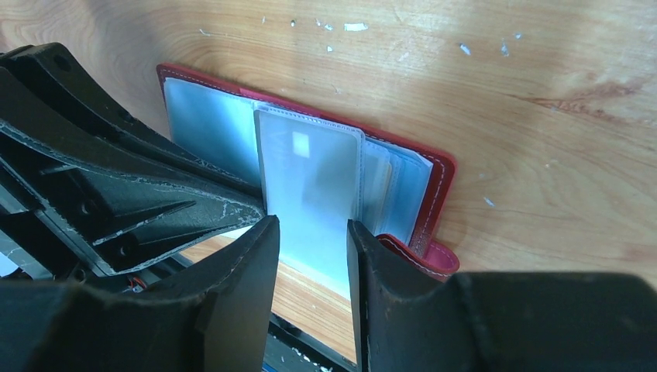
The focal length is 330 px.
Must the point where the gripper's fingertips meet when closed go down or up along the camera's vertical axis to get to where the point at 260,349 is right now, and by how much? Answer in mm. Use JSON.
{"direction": "down", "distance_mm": 36}

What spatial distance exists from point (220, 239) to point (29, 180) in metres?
0.13

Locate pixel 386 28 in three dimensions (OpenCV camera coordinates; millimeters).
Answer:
(20, -52, 110)

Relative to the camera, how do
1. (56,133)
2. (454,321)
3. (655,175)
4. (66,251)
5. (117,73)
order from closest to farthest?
(454,321), (655,175), (56,133), (66,251), (117,73)

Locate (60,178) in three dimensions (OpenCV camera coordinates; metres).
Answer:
(-0.112, -0.002, 0.139)

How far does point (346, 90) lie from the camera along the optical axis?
129mm

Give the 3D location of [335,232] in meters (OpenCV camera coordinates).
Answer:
(0.005, 0.023, 0.160)

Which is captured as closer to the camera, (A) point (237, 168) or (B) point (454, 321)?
(B) point (454, 321)

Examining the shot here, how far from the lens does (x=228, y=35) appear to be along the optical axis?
147mm

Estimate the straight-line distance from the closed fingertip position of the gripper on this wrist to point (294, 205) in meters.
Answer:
0.02

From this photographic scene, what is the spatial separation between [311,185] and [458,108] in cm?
7.1

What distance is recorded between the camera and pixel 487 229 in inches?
4.95

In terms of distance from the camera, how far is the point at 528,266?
0.12 m

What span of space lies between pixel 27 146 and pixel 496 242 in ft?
0.61

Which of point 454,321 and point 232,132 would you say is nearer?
point 454,321

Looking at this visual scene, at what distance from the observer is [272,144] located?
154mm

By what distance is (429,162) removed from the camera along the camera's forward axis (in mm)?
121

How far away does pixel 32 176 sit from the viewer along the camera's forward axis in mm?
129

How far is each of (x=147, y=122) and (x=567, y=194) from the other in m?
0.23

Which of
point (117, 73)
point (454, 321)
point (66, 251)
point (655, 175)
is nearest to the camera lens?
point (454, 321)

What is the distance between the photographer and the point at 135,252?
171 millimetres

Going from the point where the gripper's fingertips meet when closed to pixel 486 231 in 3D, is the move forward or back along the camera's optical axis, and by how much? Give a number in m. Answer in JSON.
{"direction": "back", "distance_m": 0.023}

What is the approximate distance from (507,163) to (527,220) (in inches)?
0.89

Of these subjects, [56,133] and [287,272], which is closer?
[56,133]

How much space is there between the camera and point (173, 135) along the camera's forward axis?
0.634 feet

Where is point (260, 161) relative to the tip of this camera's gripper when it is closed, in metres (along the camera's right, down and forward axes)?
(-0.026, -0.029, 0.014)

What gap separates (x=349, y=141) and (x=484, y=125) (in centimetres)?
4.9
